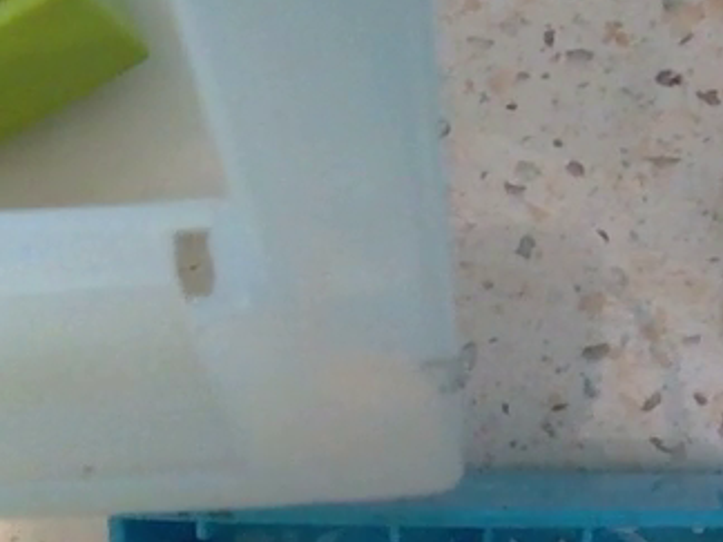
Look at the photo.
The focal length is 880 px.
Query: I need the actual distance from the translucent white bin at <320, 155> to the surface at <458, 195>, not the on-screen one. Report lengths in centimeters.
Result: 5.3
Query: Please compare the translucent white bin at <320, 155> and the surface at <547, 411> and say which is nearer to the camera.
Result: translucent white bin at <320, 155>
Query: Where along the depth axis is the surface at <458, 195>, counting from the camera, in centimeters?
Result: 9.6
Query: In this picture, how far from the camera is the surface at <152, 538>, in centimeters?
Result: 7.9
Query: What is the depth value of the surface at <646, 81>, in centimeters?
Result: 9.4
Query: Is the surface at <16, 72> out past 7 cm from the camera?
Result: yes
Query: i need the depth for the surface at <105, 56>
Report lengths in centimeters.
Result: 9.1
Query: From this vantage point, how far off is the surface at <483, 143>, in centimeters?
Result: 9.6
